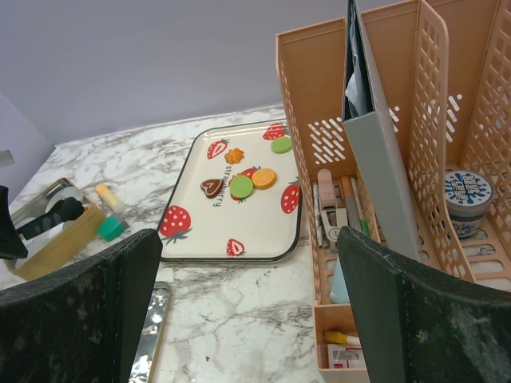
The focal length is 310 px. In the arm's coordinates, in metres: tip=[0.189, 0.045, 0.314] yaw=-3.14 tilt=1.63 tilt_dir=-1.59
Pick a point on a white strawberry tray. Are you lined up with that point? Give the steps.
White strawberry tray: at (222, 227)
Spot straight below the gripper: (313, 363)
Offset right in the image ≈ -0.142 m
Offset up in the image ≈ 0.253 m
Image right, in the arm's axes = (cos(yaw), sin(yaw)) = (cos(-3.14), sin(-3.14)) = (-1.000, -0.002)
Image up, in the arm's axes = (-sin(yaw), cos(yaw)) = (0.002, -1.000)
Move = offset right · image right + offset up · image up = -0.142 · (-1.000, -0.002) + 0.253 · (0.002, -1.000) = (0.143, -0.253) m
Goal = tip + move = (0.189, 0.045) + (0.143, -0.253) = (0.332, -0.208) m
Distance to move = √(0.143² + (-0.253)²) = 0.291 m
Lined up (within 0.02 m)? 0.291 ≥ 0.02, so no
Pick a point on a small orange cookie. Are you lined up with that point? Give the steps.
Small orange cookie: at (265, 177)
Spot straight below the gripper: (313, 363)
Offset right in the image ≈ -0.057 m
Offset up in the image ≈ 0.346 m
Image right, in the arm's axes = (cos(yaw), sin(yaw)) = (cos(-3.14), sin(-3.14)) = (-1.000, -0.002)
Image up, in the arm's axes = (-sin(yaw), cos(yaw)) = (0.002, -1.000)
Move = offset right · image right + offset up · image up = -0.057 · (-1.000, -0.002) + 0.346 · (0.002, -1.000) = (0.058, -0.346) m
Goal = tip + move = (0.189, 0.045) + (0.058, -0.346) = (0.247, -0.301) m
Distance to move = √(0.058² + (-0.346)²) = 0.351 m
Lined up (within 0.02 m)? 0.351 ≥ 0.02, so no
